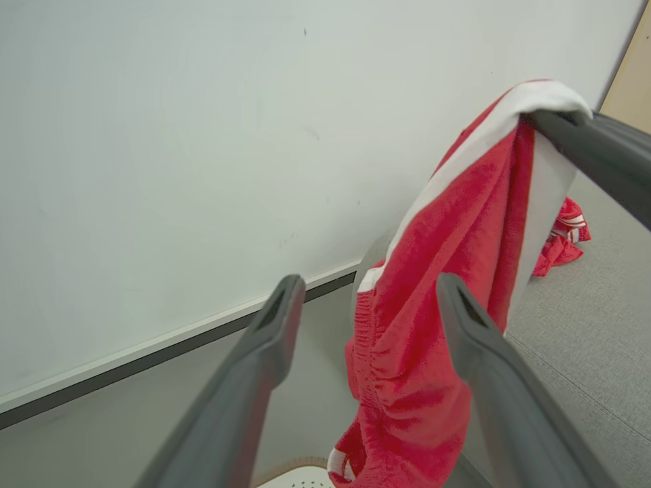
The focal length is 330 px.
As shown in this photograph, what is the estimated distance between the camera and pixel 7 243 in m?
0.485

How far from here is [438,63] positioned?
0.734 m

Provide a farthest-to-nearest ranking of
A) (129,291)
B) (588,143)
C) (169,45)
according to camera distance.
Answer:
(129,291) > (169,45) > (588,143)

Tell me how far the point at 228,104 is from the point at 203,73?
5.4 centimetres

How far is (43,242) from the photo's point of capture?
20.01 inches

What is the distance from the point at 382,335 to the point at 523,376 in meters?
0.105

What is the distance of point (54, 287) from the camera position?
545 millimetres

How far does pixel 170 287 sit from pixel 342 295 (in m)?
0.429

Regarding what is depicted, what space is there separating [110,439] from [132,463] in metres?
0.069

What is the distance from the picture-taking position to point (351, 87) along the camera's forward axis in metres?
0.653

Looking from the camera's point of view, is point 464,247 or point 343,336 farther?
point 343,336

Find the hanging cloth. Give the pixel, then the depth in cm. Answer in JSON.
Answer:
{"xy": [416, 325], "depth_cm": 15.7}

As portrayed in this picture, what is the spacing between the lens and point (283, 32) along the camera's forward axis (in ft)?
1.775

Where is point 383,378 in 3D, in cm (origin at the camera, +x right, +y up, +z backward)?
(3.0, -7.0, -16.7)

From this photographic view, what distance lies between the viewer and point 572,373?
348 millimetres

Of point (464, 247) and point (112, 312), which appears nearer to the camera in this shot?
point (464, 247)

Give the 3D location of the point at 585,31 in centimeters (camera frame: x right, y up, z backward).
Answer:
(84.9, 70.3, -98.6)

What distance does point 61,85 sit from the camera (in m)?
0.437
